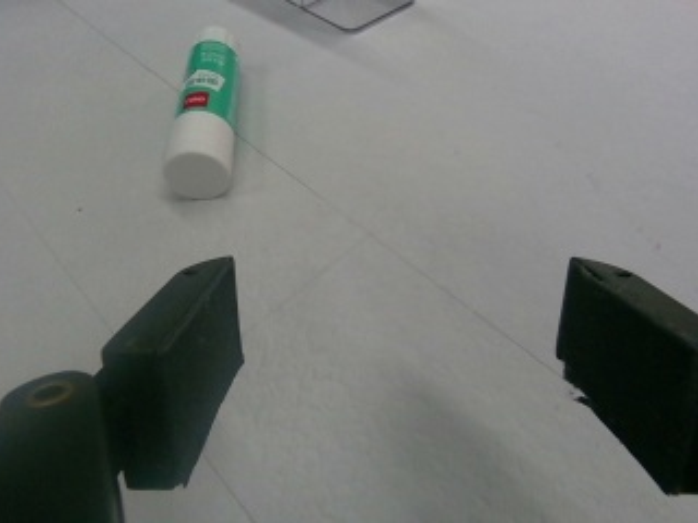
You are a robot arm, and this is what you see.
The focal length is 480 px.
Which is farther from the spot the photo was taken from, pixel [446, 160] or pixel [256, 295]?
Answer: pixel [446, 160]
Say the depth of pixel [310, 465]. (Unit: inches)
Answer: 5.4
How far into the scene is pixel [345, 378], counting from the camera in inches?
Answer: 5.9
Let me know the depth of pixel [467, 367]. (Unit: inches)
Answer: 6.0
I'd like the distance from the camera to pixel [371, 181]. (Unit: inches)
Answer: 7.9
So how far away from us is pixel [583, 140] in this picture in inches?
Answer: 8.3
